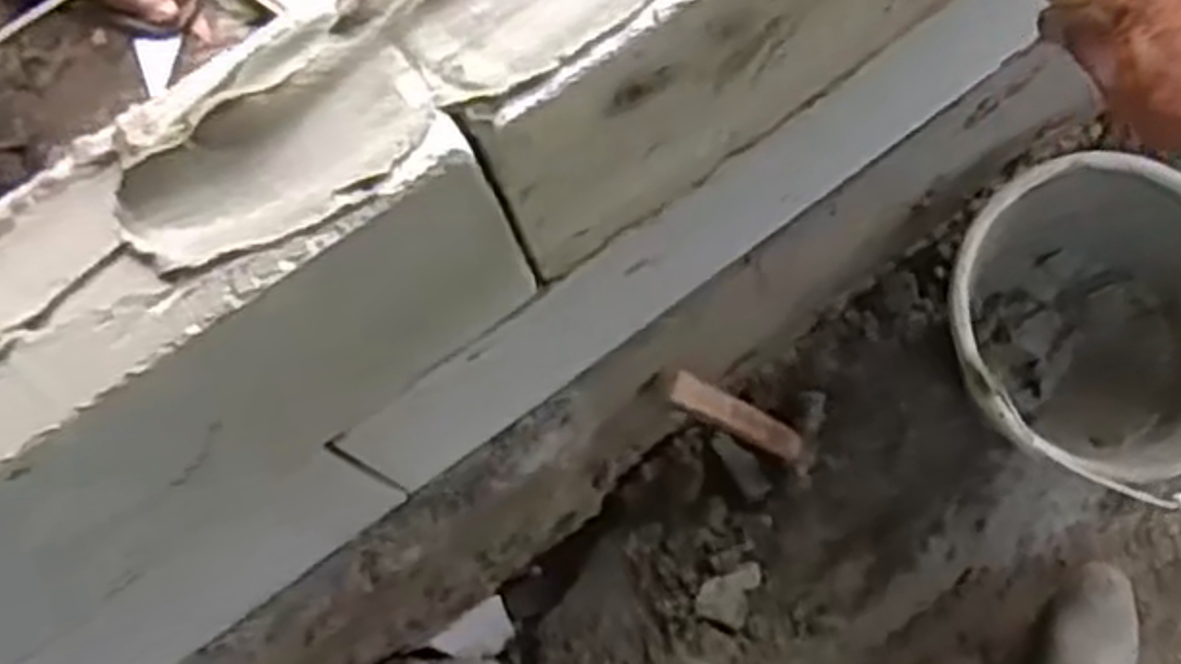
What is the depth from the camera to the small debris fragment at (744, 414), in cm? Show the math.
Edges: (664, 381), (806, 458)
Physical size across the line of sight ≈ 15.5 cm
Size in pixels = √((806 − 664)² + (458 − 381)²) = 162 px
Focal length ≈ 1210 px
Depth = focal length × physical size ÷ size in pixels = 1210 × 15.5 ÷ 162 = 115.8 cm
